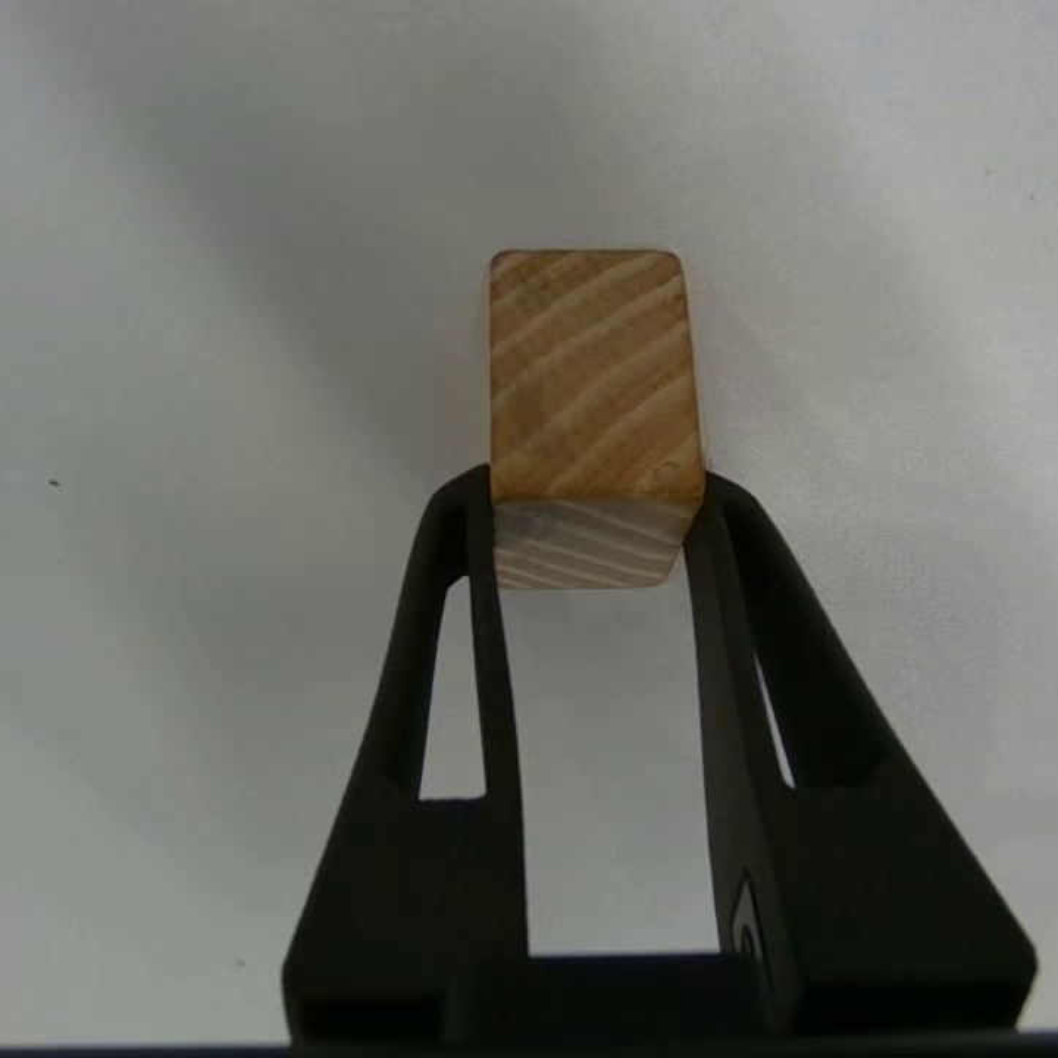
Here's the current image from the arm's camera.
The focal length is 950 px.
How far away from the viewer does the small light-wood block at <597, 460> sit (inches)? Looks like 4.1 in.
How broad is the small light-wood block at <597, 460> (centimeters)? 2.3 cm
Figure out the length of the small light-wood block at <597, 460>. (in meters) That's around 0.045 m.
